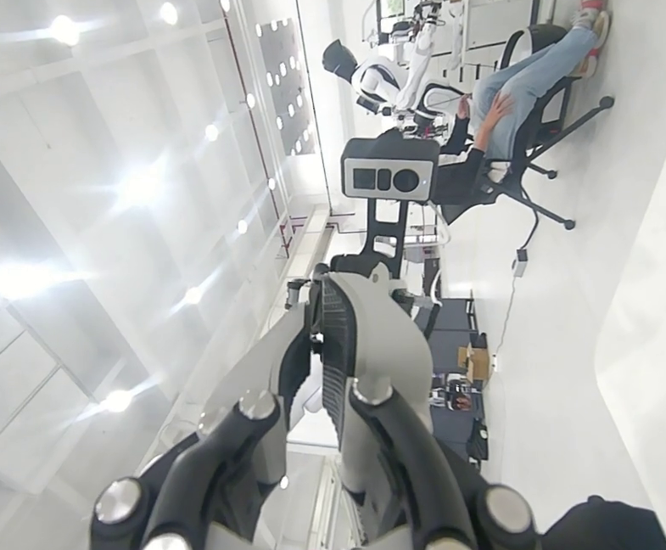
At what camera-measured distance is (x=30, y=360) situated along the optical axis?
9.841 ft

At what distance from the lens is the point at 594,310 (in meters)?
1.956

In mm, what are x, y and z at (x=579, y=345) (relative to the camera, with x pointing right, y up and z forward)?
(1332, -393, 2109)

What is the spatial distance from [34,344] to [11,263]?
69.3cm

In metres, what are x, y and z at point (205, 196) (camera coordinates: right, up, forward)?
(-1.650, 0.981, 4.841)

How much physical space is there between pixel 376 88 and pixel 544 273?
1676 mm

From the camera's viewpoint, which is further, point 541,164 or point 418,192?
point 541,164

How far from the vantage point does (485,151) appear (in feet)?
6.765

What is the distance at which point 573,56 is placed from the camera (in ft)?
6.386

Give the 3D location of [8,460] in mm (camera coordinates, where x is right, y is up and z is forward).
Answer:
(-2570, -1476, 2752)

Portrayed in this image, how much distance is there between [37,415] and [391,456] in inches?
157.98

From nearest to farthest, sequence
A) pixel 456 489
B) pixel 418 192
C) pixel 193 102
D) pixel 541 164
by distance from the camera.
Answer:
pixel 456 489, pixel 418 192, pixel 541 164, pixel 193 102

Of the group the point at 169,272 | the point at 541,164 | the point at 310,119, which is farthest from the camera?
the point at 310,119

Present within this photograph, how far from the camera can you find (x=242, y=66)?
5726mm

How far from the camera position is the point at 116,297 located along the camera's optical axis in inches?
142.01

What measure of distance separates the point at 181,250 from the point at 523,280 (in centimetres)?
357.9

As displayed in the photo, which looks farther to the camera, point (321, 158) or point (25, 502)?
point (321, 158)

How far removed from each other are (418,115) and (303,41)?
4.134 meters

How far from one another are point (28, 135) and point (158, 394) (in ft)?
8.974

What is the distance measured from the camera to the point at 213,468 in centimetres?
7.0

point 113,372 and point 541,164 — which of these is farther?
point 113,372

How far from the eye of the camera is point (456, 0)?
2.186 metres

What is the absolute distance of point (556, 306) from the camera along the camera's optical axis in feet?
8.033
